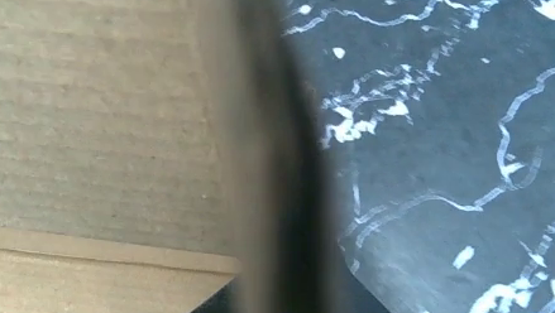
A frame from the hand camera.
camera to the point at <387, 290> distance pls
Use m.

0.211 m

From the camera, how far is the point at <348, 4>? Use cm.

24.9 cm

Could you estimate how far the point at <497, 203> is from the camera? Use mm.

214 mm

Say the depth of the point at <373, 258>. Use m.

0.215 m

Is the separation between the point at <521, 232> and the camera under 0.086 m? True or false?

false

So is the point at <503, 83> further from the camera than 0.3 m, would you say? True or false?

false

